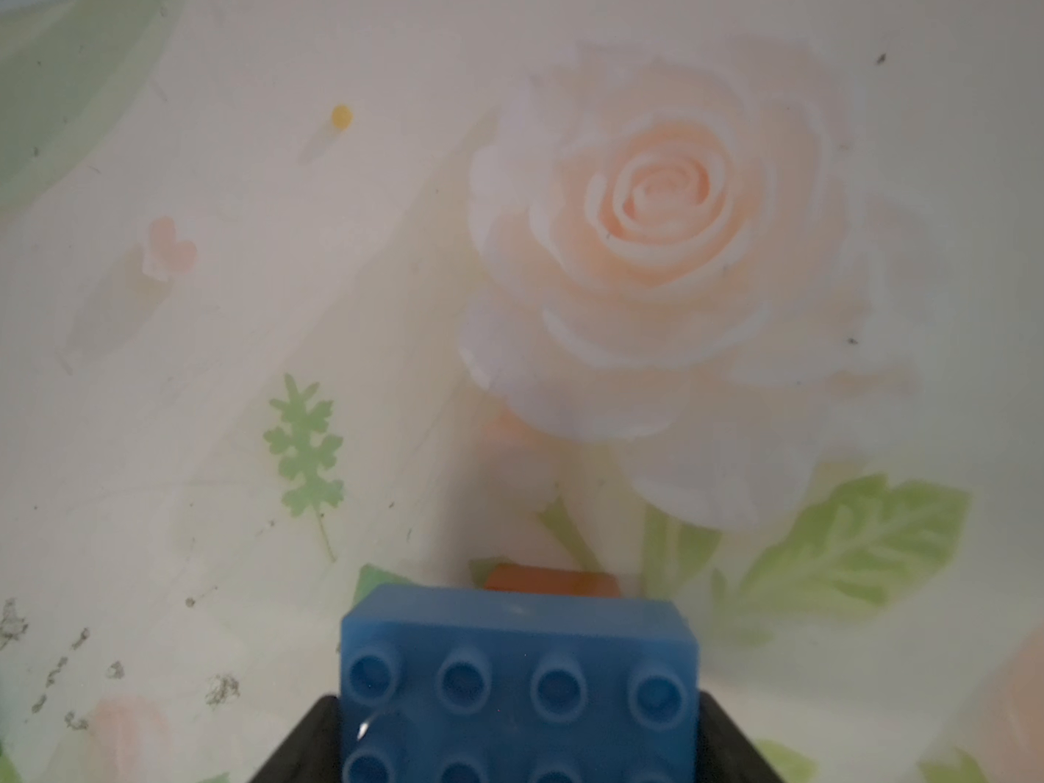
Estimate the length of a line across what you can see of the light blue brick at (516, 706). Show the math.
True size ≈ 6.0 cm
Edge pixels: (340, 695), (697, 718)
Apparent size = √((697 − 340)² + (718 − 695)²) = 358 px
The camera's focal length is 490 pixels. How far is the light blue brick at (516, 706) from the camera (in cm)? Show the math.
Depth = focal length × true size / apparent size = 490 × 6.0 / 358 = 8.2 cm
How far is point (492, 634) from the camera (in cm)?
8.6
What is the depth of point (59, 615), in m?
0.146
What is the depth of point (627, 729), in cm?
8.3
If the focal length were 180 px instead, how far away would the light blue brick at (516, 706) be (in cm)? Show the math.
Depth = focal length × true size / apparent size = 180 × 6.0 / 358 = 3.0 cm
